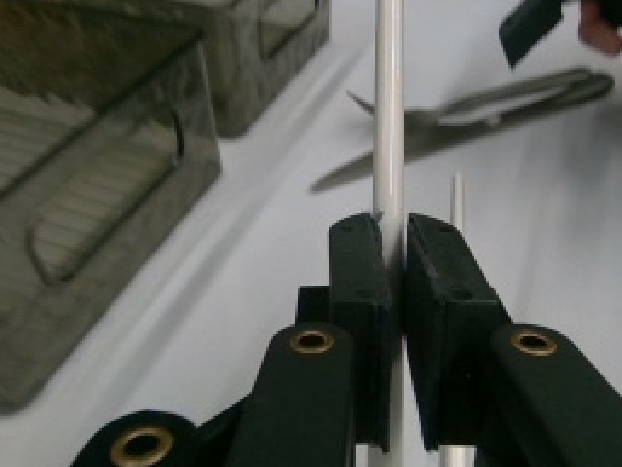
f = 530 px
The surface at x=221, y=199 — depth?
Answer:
Approximately 10.3 inches.
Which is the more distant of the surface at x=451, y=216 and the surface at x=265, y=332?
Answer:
The surface at x=451, y=216 is more distant.
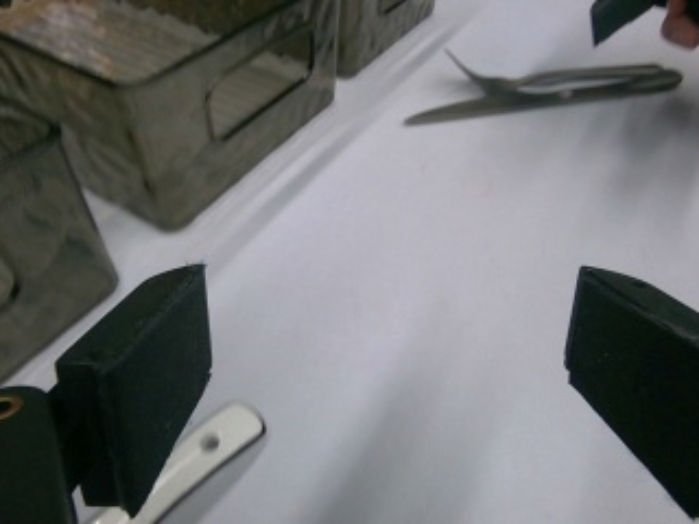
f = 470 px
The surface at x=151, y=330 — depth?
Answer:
Approximately 2.9 inches.
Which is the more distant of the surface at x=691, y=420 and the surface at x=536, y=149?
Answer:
The surface at x=536, y=149 is more distant.
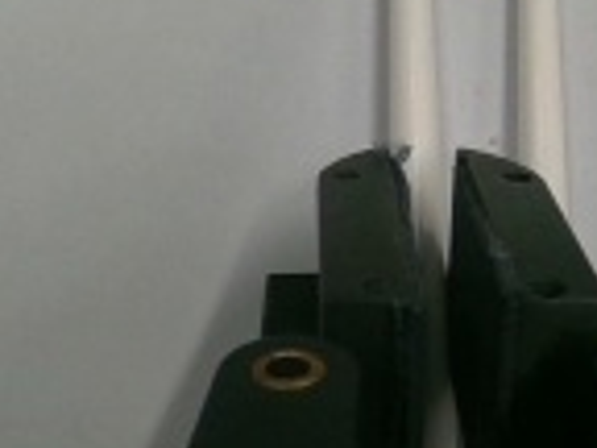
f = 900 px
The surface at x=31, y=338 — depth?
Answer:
Approximately 3.6 inches.
